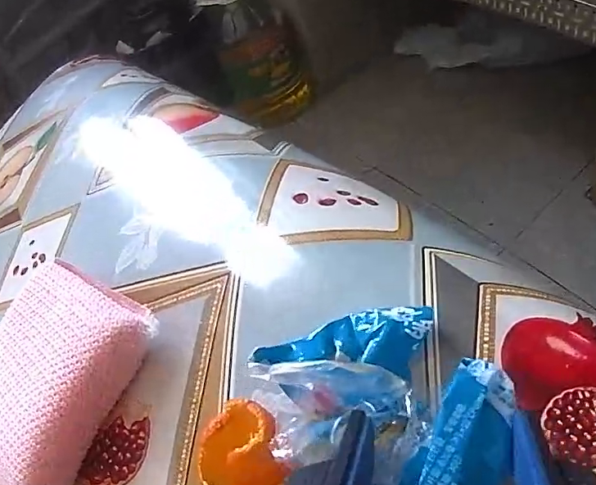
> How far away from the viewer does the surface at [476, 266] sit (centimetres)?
18.0 cm.
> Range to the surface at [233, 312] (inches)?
Depth: 7.8 in.
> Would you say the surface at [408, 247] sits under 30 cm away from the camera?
yes
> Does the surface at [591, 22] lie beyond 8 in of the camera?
yes
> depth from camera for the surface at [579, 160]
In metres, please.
0.747 m.
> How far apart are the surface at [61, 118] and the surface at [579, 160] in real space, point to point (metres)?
Around 0.759 m.
